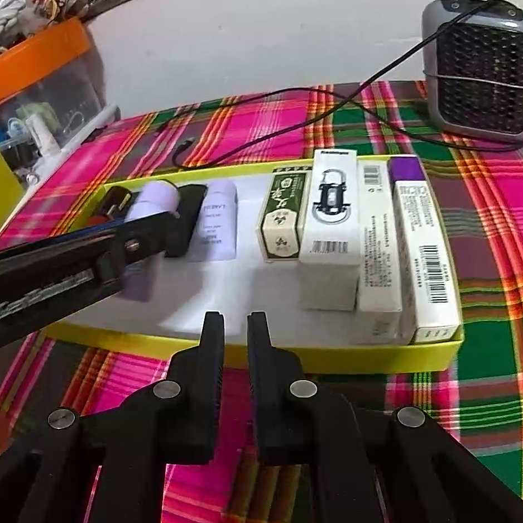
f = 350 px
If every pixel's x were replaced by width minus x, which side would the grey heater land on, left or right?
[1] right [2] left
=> [2]
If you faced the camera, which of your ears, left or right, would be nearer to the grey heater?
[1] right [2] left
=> [2]
